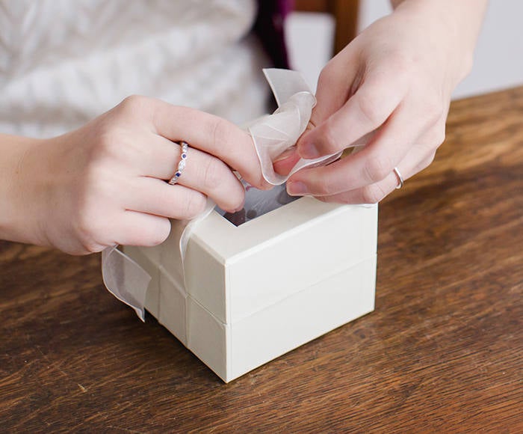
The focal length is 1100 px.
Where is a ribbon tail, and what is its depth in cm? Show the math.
Pixel: (125, 279)
Edge pixels: (106, 248), (144, 320)
Apparent size = √((144 − 106)² + (320 − 248)²) = 81 px
Actual size ≈ 3.7 cm
Distance = focal length × actual size / apparent size = 1100 × 3.7 / 81 = 50.2 cm
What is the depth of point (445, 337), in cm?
50.1
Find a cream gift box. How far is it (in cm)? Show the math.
Pixel: (263, 280)
Edge pixels: (149, 310), (375, 251)
Apparent size = √((375 − 149)² + (310 − 251)²) = 234 px
Actual size ≈ 10.3 cm
Distance = focal length × actual size / apparent size = 1100 × 10.3 / 234 = 48.4 cm
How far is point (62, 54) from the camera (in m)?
0.620
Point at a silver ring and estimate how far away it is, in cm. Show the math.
Pixel: (180, 163)
Edge pixels: (173, 185), (186, 142)
Apparent size = √((186 − 173)² + (185 − 142)²) = 45 px
Actual size ≈ 1.9 cm
Distance = focal length × actual size / apparent size = 1100 × 1.9 / 45 = 46.4 cm
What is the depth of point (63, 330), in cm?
50.8
